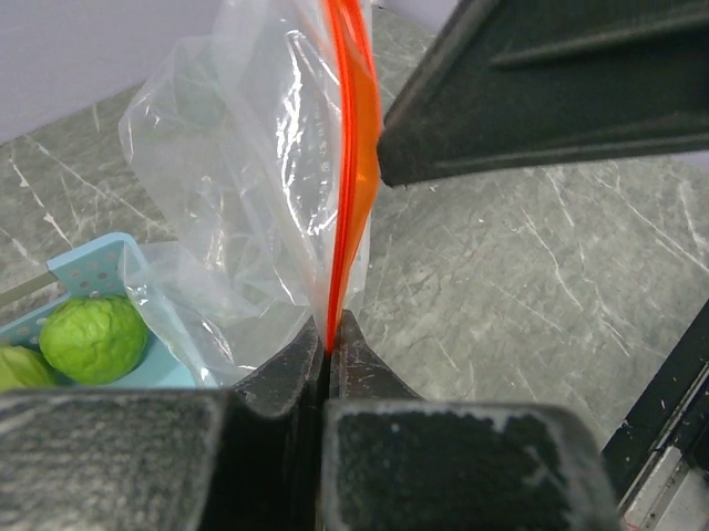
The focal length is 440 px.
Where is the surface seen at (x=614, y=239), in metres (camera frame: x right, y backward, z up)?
(0.274, -0.452, 0.030)

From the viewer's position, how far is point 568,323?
397mm

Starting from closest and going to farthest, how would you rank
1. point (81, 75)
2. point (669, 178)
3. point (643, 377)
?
point (643, 377) → point (669, 178) → point (81, 75)

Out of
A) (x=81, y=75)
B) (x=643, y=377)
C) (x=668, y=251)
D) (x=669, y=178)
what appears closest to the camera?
(x=643, y=377)

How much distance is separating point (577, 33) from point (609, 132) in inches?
0.83

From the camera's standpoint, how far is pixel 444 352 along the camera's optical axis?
38.1 cm

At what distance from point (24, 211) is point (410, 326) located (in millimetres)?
439

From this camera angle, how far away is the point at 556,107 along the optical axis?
0.093 m

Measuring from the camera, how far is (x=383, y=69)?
63.2cm

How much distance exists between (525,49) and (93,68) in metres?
0.641

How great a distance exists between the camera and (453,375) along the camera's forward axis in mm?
369

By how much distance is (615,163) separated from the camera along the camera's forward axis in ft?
1.701

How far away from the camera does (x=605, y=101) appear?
0.090 meters

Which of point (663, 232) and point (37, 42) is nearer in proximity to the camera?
point (663, 232)

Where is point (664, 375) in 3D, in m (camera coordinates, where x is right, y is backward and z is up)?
(0.278, -0.384, -0.096)

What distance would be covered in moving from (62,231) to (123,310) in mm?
193

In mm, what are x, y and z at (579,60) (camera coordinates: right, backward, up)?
(47, -88, 43)

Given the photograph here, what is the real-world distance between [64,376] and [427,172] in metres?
0.364

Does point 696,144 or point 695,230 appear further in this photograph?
point 695,230

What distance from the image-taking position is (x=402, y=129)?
103mm

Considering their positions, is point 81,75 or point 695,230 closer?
point 695,230

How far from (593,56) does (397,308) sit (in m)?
0.329

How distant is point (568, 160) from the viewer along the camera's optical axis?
95 mm
